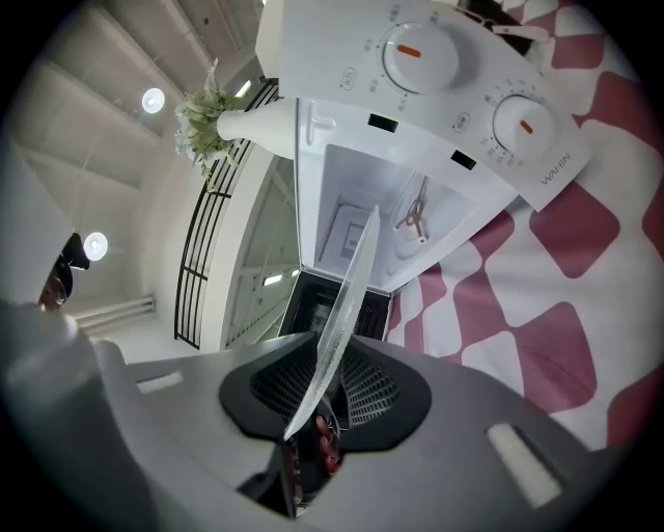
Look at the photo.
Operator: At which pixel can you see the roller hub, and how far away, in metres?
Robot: (414,215), 0.30 m
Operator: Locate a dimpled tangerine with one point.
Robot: Dimpled tangerine not visible.
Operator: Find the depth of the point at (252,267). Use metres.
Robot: 3.07
